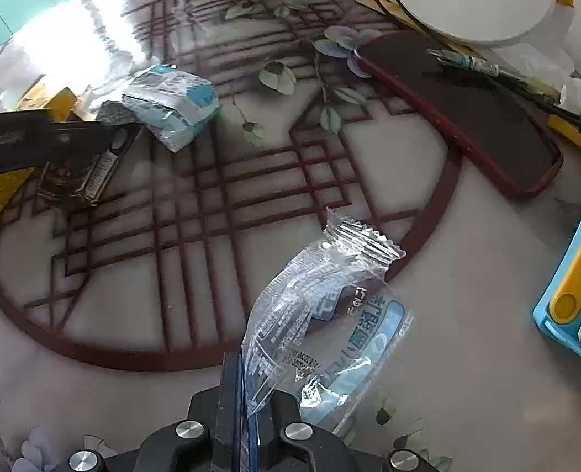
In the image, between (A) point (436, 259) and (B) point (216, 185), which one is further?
(B) point (216, 185)

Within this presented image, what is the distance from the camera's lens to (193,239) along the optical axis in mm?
181

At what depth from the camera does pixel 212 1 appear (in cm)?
31.2

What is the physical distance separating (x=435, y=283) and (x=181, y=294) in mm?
132

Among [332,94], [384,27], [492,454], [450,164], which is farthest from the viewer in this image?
[384,27]

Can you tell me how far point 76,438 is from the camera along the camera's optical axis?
134mm

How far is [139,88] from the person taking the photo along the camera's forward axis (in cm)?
19.7

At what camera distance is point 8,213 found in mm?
205

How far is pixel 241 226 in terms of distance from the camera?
183mm

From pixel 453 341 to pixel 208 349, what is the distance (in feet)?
0.401

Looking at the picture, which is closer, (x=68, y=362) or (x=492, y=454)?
(x=492, y=454)

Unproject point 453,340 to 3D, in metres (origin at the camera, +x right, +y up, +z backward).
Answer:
(0.083, -0.049, -0.151)

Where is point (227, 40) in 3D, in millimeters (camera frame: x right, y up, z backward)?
(-49, 177, -267)

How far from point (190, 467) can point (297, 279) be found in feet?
0.237

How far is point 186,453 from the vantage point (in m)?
0.064

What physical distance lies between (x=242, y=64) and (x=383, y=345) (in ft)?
0.755

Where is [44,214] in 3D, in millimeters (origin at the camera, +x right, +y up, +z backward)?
(-175, 21, -199)

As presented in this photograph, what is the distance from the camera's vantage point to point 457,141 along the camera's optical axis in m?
0.198

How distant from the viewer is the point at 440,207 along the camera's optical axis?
182mm

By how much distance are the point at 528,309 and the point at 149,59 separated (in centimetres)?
34.9

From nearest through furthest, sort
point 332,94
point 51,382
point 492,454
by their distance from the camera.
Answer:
point 492,454, point 51,382, point 332,94

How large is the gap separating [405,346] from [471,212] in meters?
0.089

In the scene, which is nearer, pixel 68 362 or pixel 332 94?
pixel 68 362
